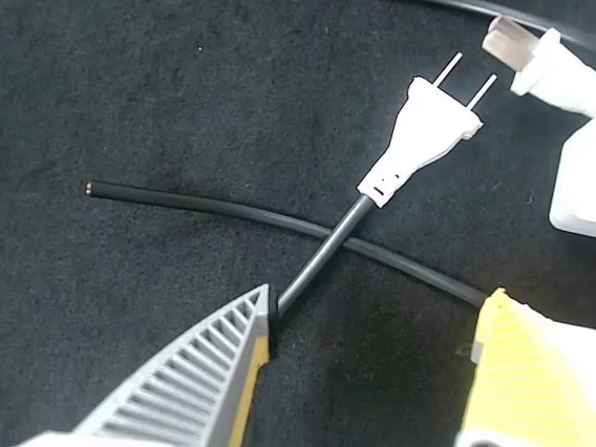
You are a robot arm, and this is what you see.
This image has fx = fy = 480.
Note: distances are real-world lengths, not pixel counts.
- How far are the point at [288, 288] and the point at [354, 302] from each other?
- 21 millimeters
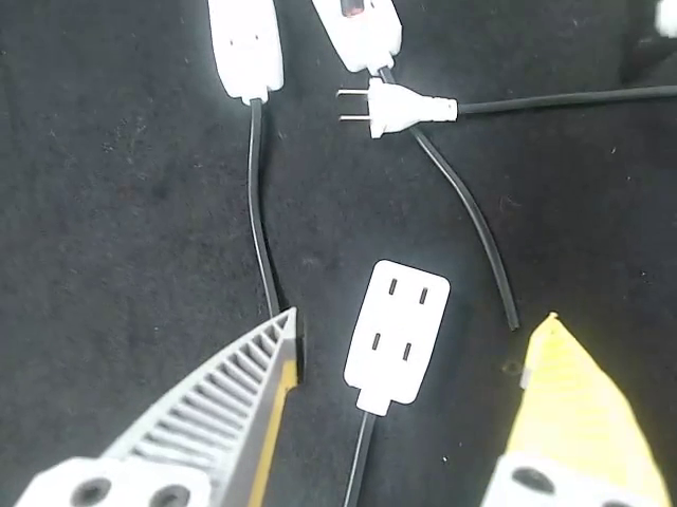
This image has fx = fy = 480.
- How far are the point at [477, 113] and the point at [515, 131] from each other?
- 18 millimeters
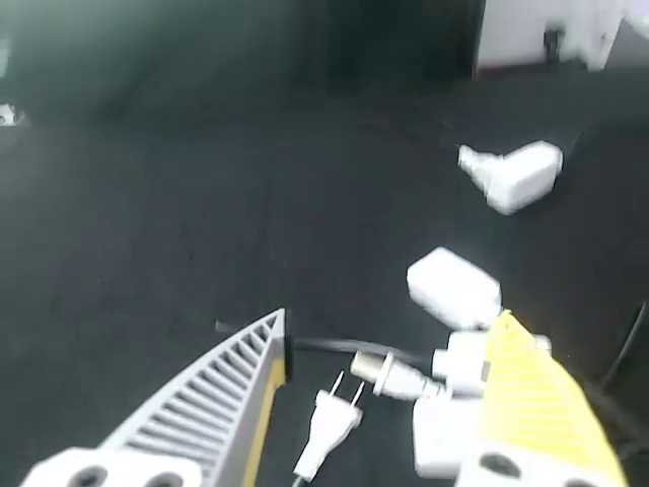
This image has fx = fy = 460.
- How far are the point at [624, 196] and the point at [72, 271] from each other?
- 375 millimeters
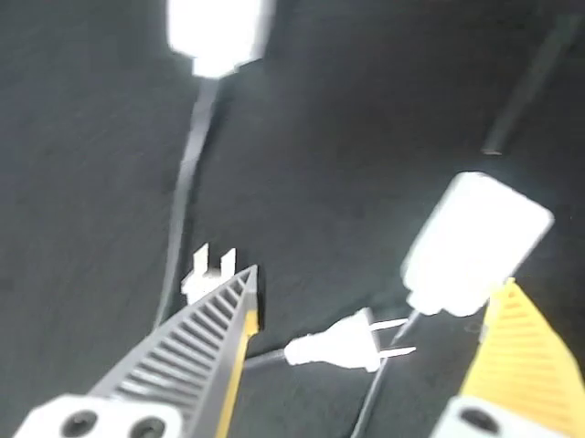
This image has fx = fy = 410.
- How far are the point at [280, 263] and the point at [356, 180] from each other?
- 48 millimeters
